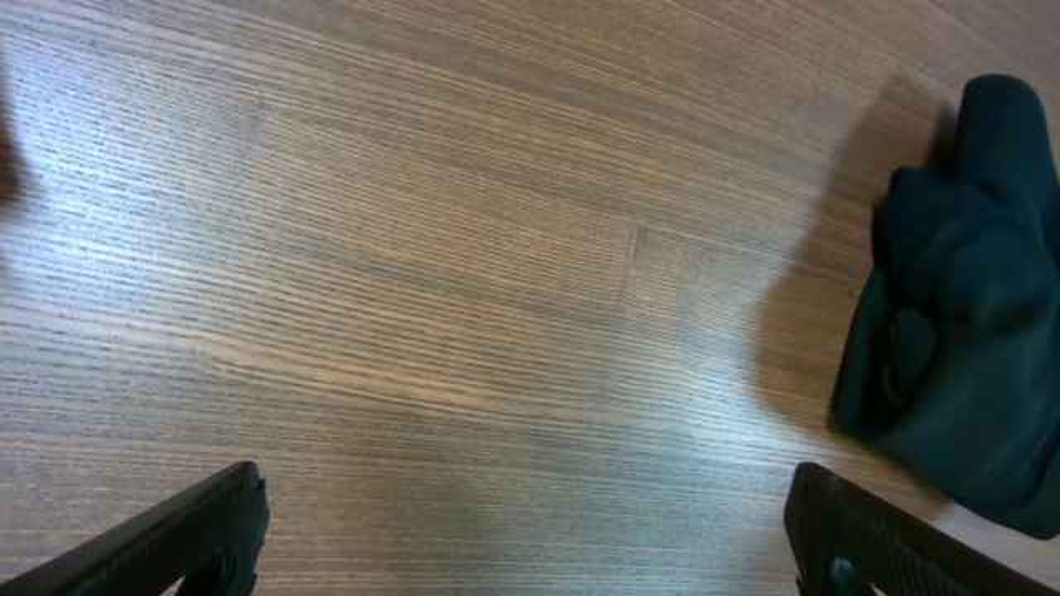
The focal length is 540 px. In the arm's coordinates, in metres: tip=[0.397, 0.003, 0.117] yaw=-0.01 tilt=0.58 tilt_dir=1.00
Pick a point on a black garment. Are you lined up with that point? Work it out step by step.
Black garment: at (948, 388)
Where the gripper would land: (422, 389)
Offset right in the picture ≈ 0.235 m
Offset up in the picture ≈ -0.002 m
Picture right, in the arm's axes = (cos(yaw), sin(yaw)) = (cos(-0.01), sin(-0.01)) = (1.000, -0.010)
Picture up, in the arm's axes = (-sin(yaw), cos(yaw)) = (0.010, 1.000)
Move = offset right · picture right + offset up · picture up = 0.235 · (1.000, -0.010) + (-0.002) · (0.010, 1.000) = (0.235, -0.004) m
Target = tip + move = (0.397, 0.003) + (0.235, -0.004) = (0.632, -0.001) m
Distance to move = √(0.235² + (-0.004)²) = 0.235 m
Lined up (within 0.02 m)? 0.235 ≥ 0.02, so no
